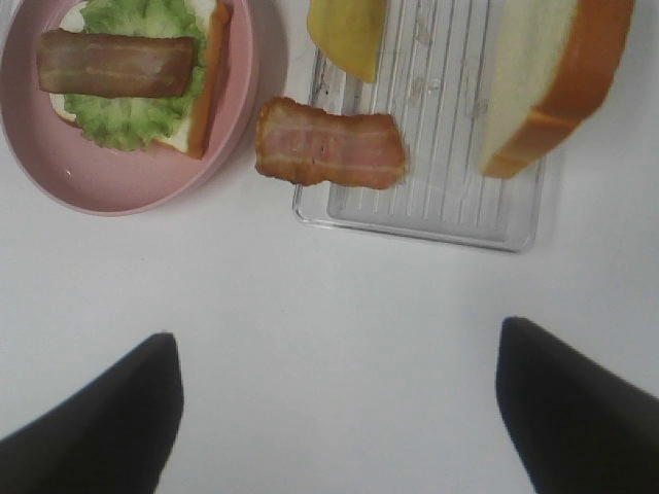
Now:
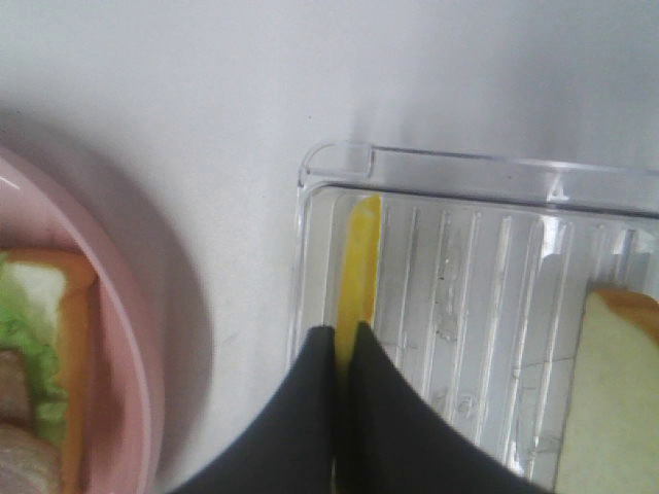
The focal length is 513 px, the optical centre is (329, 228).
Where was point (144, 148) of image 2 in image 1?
out of view
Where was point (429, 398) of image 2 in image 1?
[412, 83]
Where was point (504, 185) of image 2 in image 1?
out of view
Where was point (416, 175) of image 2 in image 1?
out of view
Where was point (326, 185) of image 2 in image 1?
out of view
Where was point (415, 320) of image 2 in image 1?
[405, 35]
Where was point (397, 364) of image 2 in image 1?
[394, 63]
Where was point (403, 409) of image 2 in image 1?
on the gripper
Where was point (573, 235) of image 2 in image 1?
out of view
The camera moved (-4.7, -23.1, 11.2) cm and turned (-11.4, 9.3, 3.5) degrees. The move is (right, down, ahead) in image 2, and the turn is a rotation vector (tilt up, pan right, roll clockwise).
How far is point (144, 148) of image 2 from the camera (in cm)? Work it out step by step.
In image 1: out of view, so can't triangulate
Estimated depth ≈ 20.0 cm
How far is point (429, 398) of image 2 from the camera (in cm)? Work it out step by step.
In image 1: (412, 83)
Lens distortion: small
Corrected for the turn = (412, 83) rotated by (11.4, -9.3, -3.5) degrees = (318, -36)
Shift in y = -36 − 398 = -434 px
Pixels from centre = -36 − 228 = -264 px
Depth = (focal length × move down − pixels from centre × move ahead) ÷ shift = (513 × (-23.1) − (-264) × 11.2) ÷ (-434) = (-11850.3 − (-2956.8)) ÷ (-434) = -8893.5 ÷ (-434) = 20.5 cm
